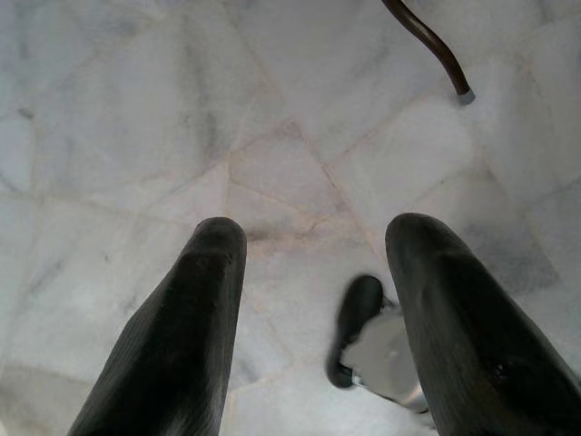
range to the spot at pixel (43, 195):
72.1 cm.
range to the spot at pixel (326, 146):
68.1 cm.
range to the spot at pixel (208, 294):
6.6 cm.
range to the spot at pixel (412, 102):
67.7 cm.
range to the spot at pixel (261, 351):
65.2 cm.
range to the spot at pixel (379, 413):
62.8 cm.
